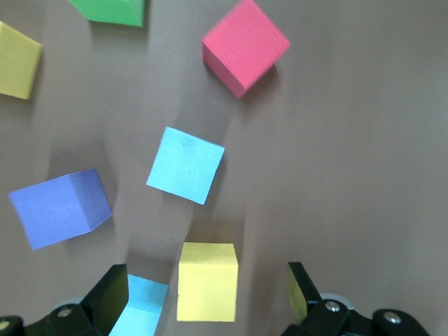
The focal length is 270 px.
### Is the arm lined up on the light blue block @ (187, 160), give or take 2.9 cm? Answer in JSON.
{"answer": false}

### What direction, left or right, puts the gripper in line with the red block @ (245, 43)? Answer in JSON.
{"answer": "right"}

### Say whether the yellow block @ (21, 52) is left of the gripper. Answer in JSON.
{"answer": true}

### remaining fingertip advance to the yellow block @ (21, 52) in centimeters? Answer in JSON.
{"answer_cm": 13.1}

